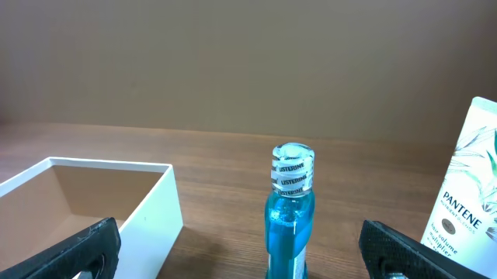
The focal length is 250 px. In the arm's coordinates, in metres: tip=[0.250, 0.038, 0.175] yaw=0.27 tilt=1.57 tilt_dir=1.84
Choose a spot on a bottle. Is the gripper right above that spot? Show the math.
Bottle: at (289, 212)
Spot straight below the gripper: below the image
Gap right in the image ≈ 0.030 m
Gap up in the image ≈ 0.074 m
Image right, in the arm's axes = (cos(yaw), sin(yaw)) = (cos(0.27), sin(0.27)) = (0.964, 0.267)
Image up, in the arm's axes = (-sin(yaw), cos(yaw)) = (-0.267, 0.964)
Move = gap right × image right + gap up × image up = 0.030 × (0.964, 0.267) + 0.074 × (-0.267, 0.964) = (0.009, 0.079) m
New position = tip + move = (0.250, 0.038) + (0.009, 0.079) = (0.259, 0.117) m
Distance to move = √(0.009² + 0.079²) = 0.080 m
Lined up (within 0.02 m)? 0.080 ≥ 0.02, so no
